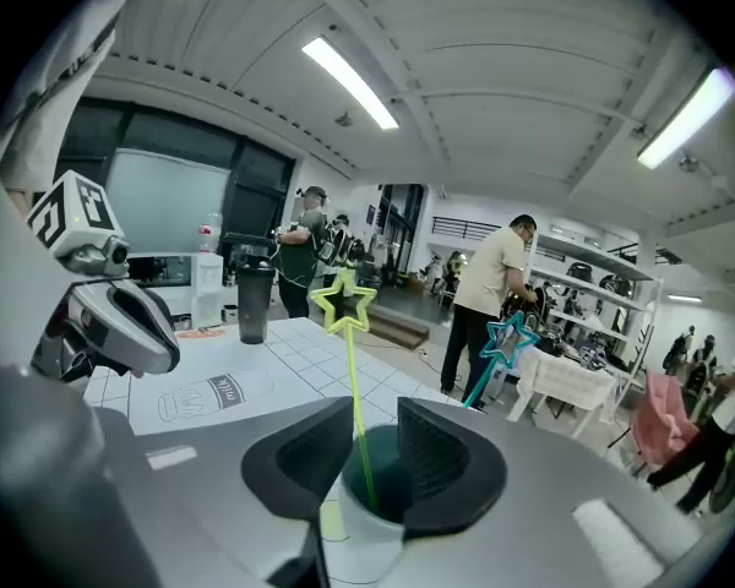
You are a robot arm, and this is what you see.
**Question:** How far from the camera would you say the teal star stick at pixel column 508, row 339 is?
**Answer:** Somewhere near 1.34 m.

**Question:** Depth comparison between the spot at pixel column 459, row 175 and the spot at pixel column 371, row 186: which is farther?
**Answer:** That's the spot at pixel column 371, row 186.

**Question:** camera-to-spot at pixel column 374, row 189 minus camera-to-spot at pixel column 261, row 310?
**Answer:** The spot at pixel column 374, row 189 sits 3.69 m further back.

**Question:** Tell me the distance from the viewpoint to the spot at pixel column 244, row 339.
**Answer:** About 0.41 m from the camera.

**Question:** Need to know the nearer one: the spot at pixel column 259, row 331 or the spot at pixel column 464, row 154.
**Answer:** The closer one is the spot at pixel column 259, row 331.

